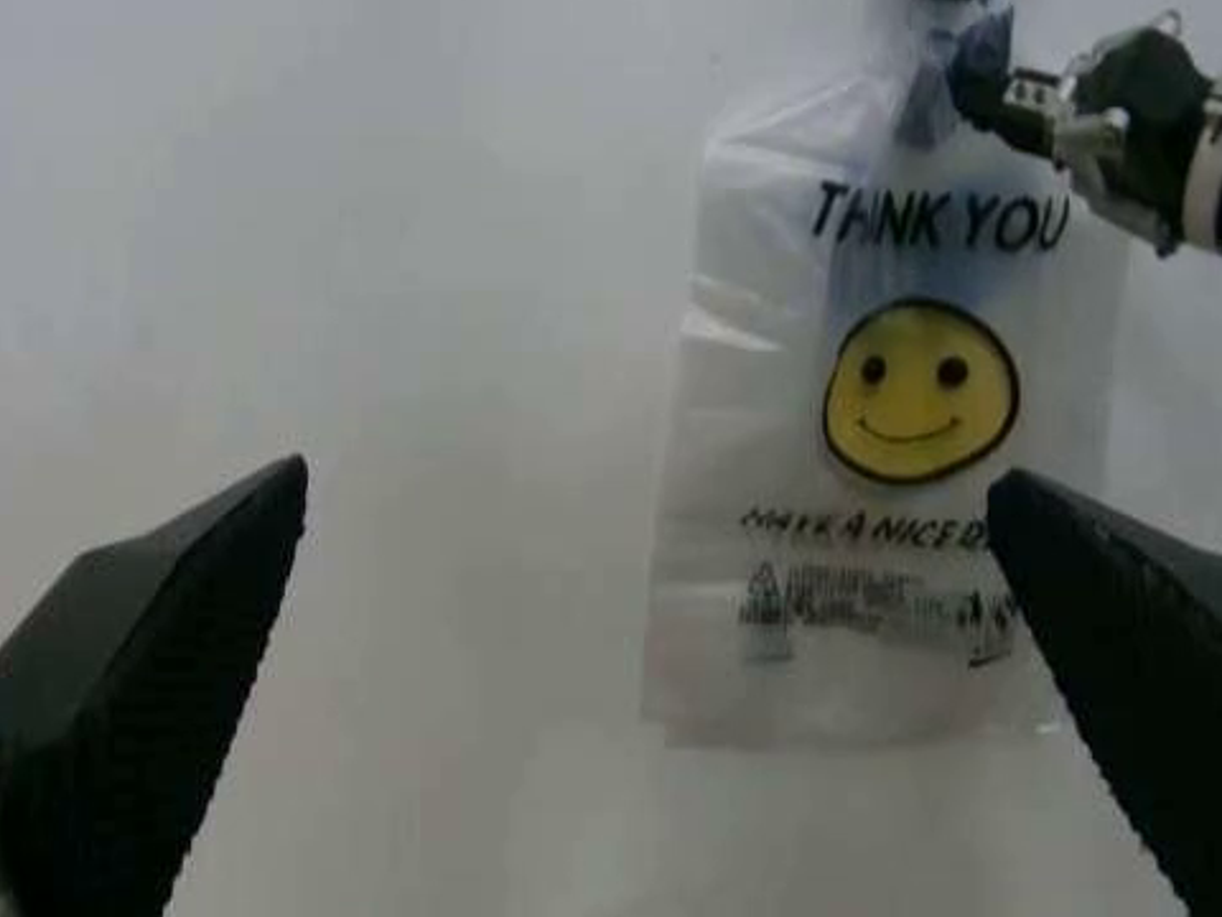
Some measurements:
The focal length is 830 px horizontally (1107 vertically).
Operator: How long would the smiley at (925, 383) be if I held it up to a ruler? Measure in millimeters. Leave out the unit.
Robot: 118
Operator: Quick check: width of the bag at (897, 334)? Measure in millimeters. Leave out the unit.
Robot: 277
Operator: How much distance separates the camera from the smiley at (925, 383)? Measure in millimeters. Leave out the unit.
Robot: 493
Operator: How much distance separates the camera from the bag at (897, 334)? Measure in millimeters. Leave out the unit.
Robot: 487
